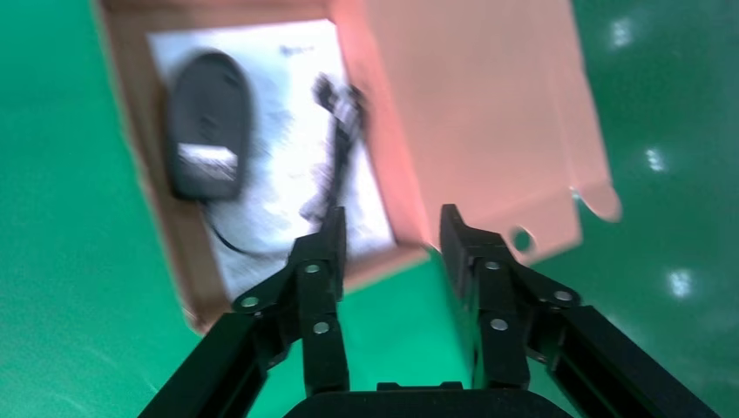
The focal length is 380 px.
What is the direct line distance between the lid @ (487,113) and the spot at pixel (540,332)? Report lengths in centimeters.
approx. 25.8 cm
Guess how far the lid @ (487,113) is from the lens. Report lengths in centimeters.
approx. 33.3 cm
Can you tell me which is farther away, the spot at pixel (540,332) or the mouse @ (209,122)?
the mouse @ (209,122)
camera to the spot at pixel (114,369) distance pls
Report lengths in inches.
approx. 10.5 in
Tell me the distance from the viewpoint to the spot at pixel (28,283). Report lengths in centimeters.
approx. 25.0 cm
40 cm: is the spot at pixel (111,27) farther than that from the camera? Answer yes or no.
no
